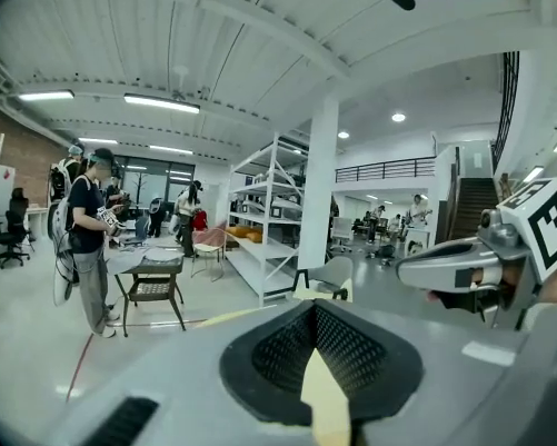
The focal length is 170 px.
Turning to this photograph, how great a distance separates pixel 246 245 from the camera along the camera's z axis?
2.44m

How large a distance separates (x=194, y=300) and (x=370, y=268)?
9.630 feet

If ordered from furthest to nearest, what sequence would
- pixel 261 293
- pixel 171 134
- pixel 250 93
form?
pixel 171 134 > pixel 250 93 > pixel 261 293

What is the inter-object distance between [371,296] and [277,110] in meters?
3.38

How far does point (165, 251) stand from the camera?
5.024 ft

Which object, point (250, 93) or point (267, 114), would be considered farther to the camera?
point (267, 114)

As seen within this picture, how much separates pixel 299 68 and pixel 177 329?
10.430ft

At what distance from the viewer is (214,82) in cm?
206.2

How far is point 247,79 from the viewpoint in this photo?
198.4 cm

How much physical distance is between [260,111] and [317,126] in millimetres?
1550

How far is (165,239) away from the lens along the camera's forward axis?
14.786 ft

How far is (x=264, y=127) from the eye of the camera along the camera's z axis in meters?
3.08

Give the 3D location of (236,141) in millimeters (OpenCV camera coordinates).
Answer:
(-1243, -2263, 4474)

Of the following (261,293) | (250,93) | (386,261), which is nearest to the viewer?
(261,293)

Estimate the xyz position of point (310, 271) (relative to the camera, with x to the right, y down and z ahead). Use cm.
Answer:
(29.8, 47.0, 154.1)

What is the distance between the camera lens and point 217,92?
2.32 m

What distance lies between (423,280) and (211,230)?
346.8cm

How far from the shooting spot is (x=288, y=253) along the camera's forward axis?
2.22 meters

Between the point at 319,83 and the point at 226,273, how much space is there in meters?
3.33

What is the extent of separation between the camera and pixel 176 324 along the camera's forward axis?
4.693 feet

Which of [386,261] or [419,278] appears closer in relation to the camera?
[419,278]

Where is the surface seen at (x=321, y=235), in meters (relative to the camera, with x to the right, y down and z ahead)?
(0.513, 0.148, 1.943)

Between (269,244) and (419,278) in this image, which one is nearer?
(419,278)
